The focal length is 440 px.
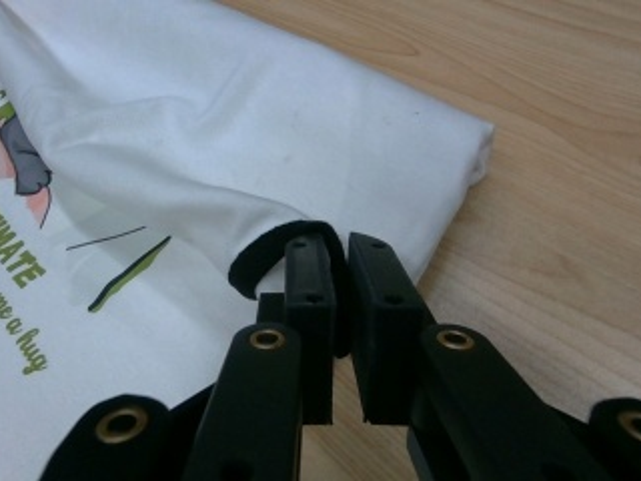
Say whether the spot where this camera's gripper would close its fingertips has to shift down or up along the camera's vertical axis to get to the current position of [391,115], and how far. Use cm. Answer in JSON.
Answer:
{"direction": "up", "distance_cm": 5.6}

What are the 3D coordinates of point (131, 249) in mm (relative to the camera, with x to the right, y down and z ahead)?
(-74, 4, 166)

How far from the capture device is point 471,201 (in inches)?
6.41

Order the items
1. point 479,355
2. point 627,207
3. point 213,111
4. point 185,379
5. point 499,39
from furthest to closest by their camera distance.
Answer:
point 499,39 > point 213,111 > point 627,207 > point 185,379 > point 479,355

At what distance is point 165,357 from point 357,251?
0.258 ft

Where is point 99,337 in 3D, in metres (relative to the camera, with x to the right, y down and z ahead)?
(-0.077, 0.034, 0.146)

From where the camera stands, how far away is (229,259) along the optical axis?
12.9 centimetres

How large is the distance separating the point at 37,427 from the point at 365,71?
0.175 metres

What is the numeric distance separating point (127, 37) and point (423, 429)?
0.217 meters

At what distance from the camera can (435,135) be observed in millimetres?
160

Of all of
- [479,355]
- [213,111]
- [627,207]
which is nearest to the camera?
[479,355]

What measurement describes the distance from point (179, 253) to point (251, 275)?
5.8cm

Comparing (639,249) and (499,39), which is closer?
(639,249)

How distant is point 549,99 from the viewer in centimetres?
18.2

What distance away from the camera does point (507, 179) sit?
0.165 m

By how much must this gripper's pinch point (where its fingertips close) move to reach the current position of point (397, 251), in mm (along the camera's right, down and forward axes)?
(22, -5, 24)

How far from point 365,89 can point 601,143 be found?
0.296 feet

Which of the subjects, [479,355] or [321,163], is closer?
[479,355]

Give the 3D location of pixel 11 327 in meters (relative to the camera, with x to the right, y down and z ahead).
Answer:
(-0.118, 0.033, 0.157)

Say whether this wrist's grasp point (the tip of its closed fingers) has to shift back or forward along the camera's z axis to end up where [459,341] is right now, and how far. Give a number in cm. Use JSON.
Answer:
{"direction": "back", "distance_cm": 3.8}

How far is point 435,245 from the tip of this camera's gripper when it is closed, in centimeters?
4.6

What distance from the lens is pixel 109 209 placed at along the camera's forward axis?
0.179 meters

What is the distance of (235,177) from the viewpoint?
0.165m

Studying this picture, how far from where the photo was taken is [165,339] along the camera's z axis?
14.1cm

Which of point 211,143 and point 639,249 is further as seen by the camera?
point 211,143

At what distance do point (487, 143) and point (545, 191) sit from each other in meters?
0.027

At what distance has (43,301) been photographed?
0.524 ft
